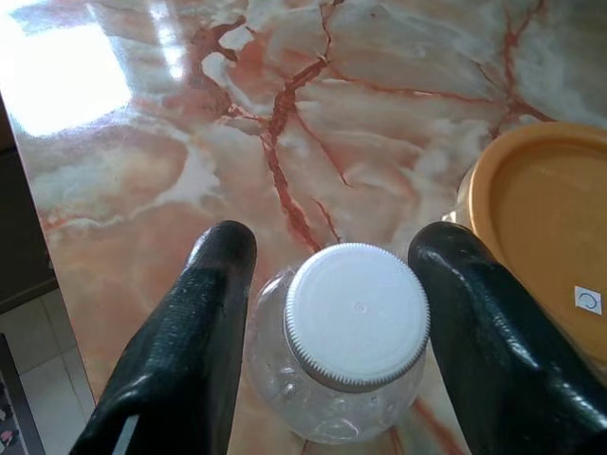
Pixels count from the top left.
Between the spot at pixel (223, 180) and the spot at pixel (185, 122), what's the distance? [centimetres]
Best guess: 5.3 cm.
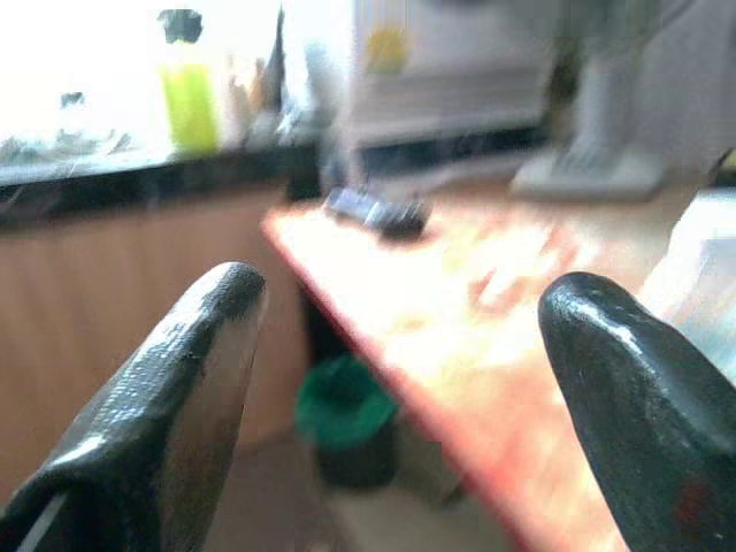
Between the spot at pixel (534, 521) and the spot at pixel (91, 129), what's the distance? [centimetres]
Best guess: 103.6 cm.
